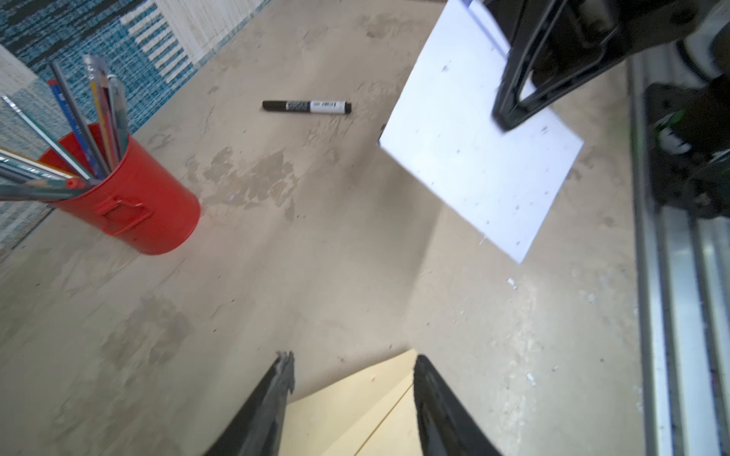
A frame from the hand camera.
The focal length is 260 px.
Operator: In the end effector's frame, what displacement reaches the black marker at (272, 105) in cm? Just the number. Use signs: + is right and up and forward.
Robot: [-12.5, +5.8, +36.8]
